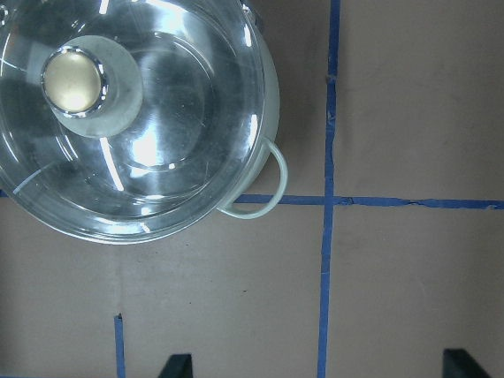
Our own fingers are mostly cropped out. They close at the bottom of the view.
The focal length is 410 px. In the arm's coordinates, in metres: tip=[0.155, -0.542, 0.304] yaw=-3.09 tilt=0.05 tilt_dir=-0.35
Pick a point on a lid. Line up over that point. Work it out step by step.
Lid: pixel (133, 97)
Where the gripper would land: (309, 238)
Error right in the image ≈ -0.120 m
Error up in the image ≈ 0.128 m
Image right, in the arm's axes = (cos(yaw), sin(yaw)) = (cos(-3.09), sin(-3.09)) = (-0.999, -0.052)
Image up, in the arm's axes = (-sin(yaw), cos(yaw)) = (0.052, -0.999)
Move = error right × image right + error up × image up = -0.120 × (-0.999, -0.052) + 0.128 × (0.052, -0.999) = (0.127, -0.122) m
New position = tip + move = (0.155, -0.542) + (0.127, -0.122) = (0.282, -0.664) m
Length of the move = √(0.127² + (-0.122)²) = 0.176 m
Lined up before the move (within 0.02 m)? 0.176 ≥ 0.02, so no
